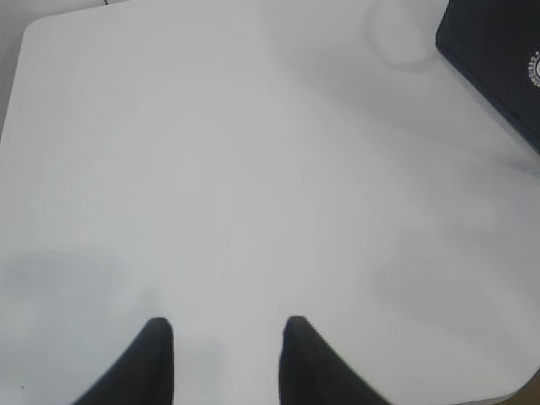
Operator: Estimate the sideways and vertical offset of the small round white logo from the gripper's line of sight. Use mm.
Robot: right by 250; up by 49
